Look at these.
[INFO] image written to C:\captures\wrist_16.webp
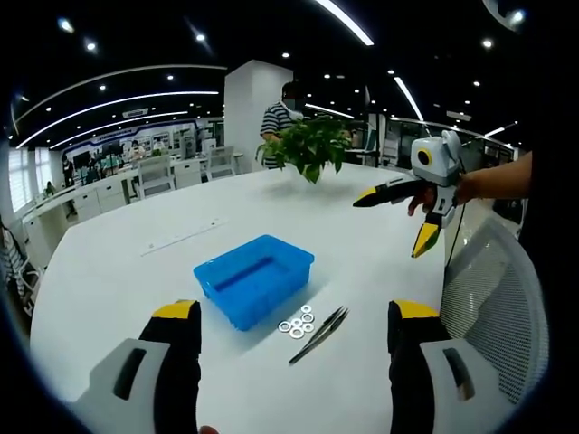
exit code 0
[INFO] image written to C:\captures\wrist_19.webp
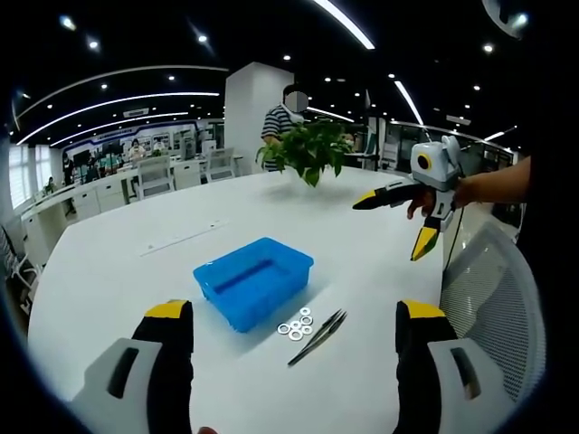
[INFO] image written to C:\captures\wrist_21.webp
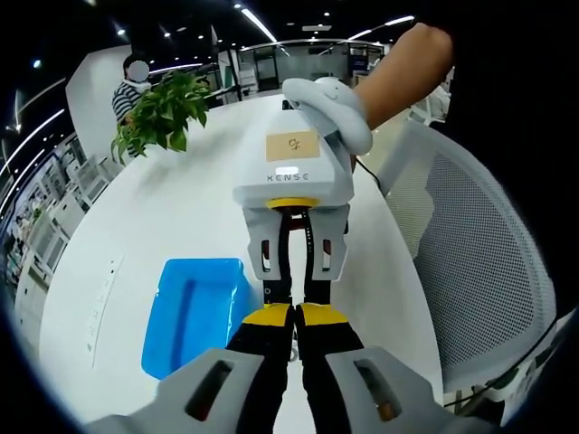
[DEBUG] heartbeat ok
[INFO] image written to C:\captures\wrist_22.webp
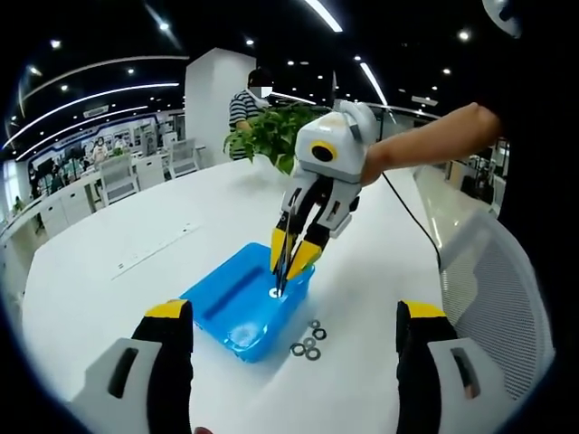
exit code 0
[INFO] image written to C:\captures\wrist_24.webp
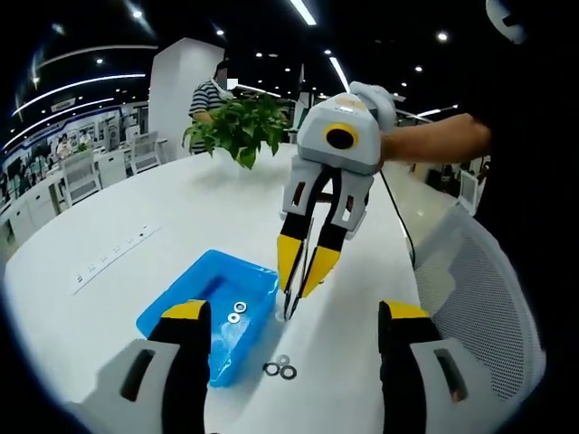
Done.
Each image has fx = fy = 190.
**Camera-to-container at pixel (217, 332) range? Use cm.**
20.1

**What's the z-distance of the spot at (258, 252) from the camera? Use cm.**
35.8

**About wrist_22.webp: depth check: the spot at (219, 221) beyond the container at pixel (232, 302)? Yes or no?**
Yes

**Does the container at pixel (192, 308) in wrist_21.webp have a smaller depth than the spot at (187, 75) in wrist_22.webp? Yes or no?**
Yes

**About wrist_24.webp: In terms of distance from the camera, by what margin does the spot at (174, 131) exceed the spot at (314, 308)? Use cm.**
206.1

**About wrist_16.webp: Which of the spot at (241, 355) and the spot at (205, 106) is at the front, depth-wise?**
spot at (241, 355)

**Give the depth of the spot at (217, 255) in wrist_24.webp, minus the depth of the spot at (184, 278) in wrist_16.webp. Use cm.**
-4.8

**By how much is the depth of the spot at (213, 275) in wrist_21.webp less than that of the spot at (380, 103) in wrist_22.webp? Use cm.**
427.0

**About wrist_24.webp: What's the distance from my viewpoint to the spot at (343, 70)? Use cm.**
357.9

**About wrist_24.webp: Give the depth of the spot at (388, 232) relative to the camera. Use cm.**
47.1

